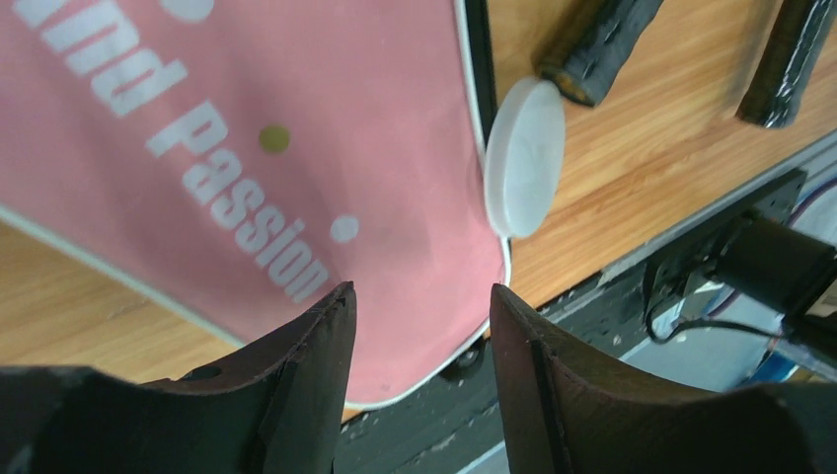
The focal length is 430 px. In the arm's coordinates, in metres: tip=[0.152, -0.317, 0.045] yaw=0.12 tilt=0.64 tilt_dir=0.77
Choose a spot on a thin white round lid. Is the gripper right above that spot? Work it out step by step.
Thin white round lid: pixel (524, 153)
Where the gripper would land: (396, 264)
Gap right in the image ≈ 0.056 m
Gap up in the image ≈ 0.037 m
Image right, in the arm's axes = (cos(yaw), sin(yaw)) = (cos(0.12), sin(0.12)) = (0.993, 0.120)
Image up, in the arm's axes = (-sin(yaw), cos(yaw)) = (-0.120, 0.993)
Move = gap right × image right + gap up × image up = 0.056 × (0.993, 0.120) + 0.037 × (-0.120, 0.993) = (0.051, 0.043) m
New position = tip + move = (0.152, -0.317) + (0.051, 0.043) = (0.203, -0.274) m
Length of the move = √(0.051² + 0.043²) = 0.067 m
Lined up (within 0.02 m)? 0.067 ≥ 0.02, so no
